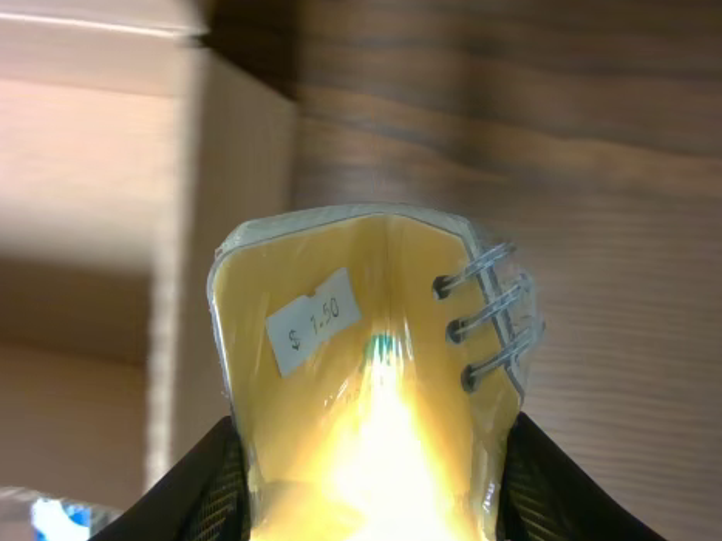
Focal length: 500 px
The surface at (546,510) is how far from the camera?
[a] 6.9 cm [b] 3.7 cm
a
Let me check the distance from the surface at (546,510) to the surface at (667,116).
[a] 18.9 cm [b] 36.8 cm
a
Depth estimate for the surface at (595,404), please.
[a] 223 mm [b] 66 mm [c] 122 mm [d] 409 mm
a
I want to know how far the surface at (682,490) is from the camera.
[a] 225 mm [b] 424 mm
a
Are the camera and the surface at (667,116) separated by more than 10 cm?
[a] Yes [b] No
a
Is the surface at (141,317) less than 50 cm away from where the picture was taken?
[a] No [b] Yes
b
